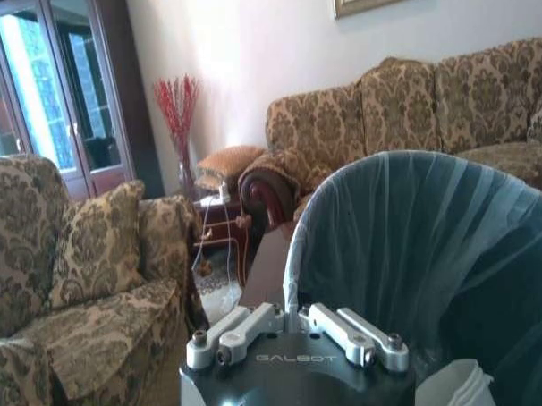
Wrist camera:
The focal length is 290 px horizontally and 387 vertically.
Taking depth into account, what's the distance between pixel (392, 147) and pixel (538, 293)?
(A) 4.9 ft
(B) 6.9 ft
B
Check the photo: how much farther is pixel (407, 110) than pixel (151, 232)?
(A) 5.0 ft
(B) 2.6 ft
B
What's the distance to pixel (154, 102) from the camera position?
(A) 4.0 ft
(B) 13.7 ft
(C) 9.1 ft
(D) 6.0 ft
C
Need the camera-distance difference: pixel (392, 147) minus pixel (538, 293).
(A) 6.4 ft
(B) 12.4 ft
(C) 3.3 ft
A
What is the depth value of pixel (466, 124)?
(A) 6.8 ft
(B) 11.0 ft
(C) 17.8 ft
A
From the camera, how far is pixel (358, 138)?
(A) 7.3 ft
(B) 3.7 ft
A
